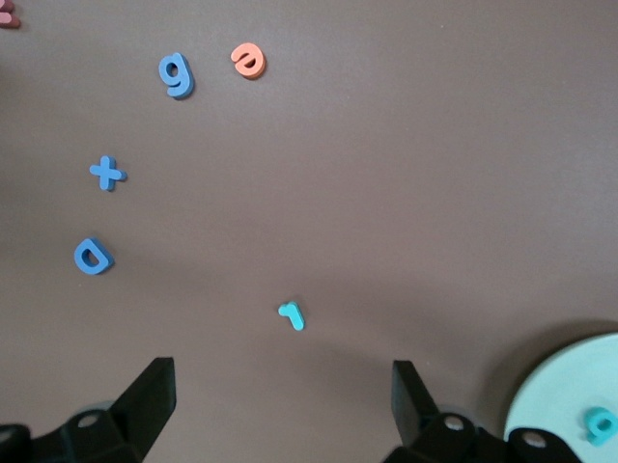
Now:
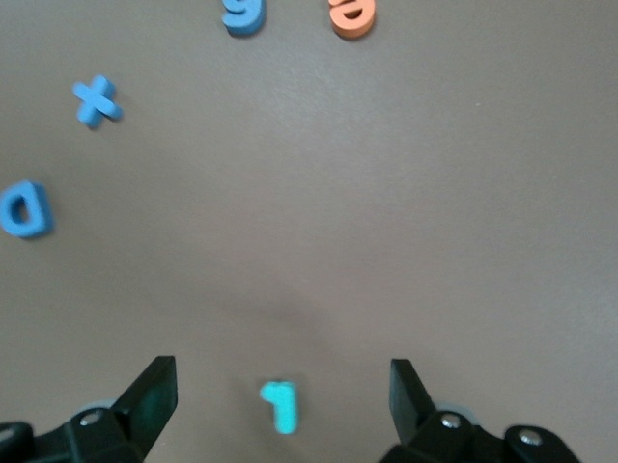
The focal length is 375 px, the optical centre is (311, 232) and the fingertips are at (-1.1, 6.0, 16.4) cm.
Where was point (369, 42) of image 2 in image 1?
[267, 76]
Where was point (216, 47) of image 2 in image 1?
[170, 111]
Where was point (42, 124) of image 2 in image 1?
[79, 199]
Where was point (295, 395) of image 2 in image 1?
[299, 308]
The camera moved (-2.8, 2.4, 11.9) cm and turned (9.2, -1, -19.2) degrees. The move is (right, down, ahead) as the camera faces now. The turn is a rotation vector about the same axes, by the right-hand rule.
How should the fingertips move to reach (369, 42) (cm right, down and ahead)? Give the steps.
Match in image 1: (267, 76)
Lens distortion: small
With the camera's turn undone = (267, 76) rotated by (-9.2, 1, 19.2) degrees = (317, 138)
Shift in y = 138 − 42 = 96 px
Pixels from centre = 138 − 232 = -94 px
Depth = (focal length × move down − pixels from centre × move ahead) ÷ shift = (375 × 2.4 − (-94) × 11.9) ÷ 96 = (900 − (-1118.6)) ÷ 96 = 2018.6 ÷ 96 = 21.0 cm
Right of the camera ≈ 3.3 cm
Down from the camera ≈ -10.8 cm
Offset = (right, down, depth) − fingertips = (3.3, -10.8, 21.0) − (-1.1, 6.0, 16.4) = (4.4, -16.8, 4.6) cm
Between the fingers? no
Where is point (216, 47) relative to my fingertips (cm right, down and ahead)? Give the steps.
Match in image 1: (170, 111)
Lens distortion: small
With the camera's turn undone = (170, 111) rotated by (-9.2, 1, 19.2) degrees = (219, 138)
Shift in y = 138 − 47 = 91 px
Pixels from centre = 138 − 232 = -94 px
Depth = (focal length × move down − pixels from centre × move ahead) ÷ shift = (375 × 2.4 − (-94) × 11.9) ÷ 91 = (900 − (-1118.6)) ÷ 91 = 2018.6 ÷ 91 = 22.2 cm
Right of the camera ≈ -5.7 cm
Down from the camera ≈ -11.1 cm
Offset = (right, down, depth) − fingertips = (-5.7, -11.1, 22.2) − (-1.1, 6.0, 16.4) = (-4.6, -17.1, 5.8) cm
Between the fingers? no
